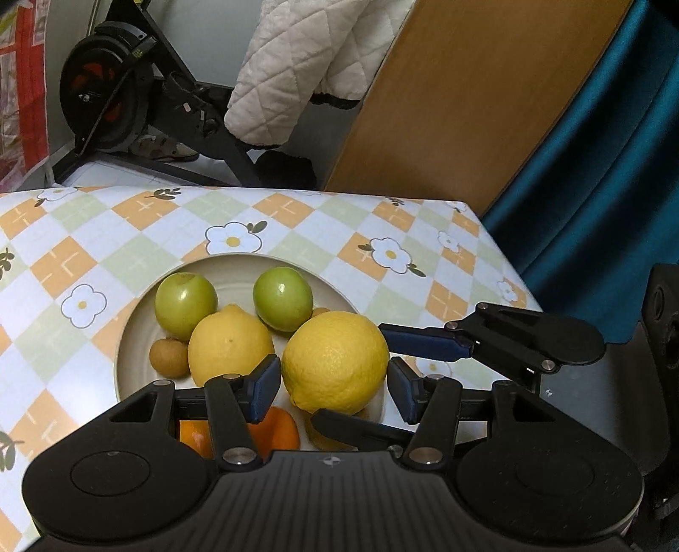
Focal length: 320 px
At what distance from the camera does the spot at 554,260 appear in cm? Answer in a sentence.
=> It's about 49.4 cm away.
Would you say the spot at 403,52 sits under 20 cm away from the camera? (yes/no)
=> No.
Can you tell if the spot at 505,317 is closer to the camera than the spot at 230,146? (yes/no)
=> Yes.
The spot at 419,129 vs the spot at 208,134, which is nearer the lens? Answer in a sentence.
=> The spot at 419,129 is nearer the lens.
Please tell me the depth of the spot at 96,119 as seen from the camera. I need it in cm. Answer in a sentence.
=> That's 76.3 cm.
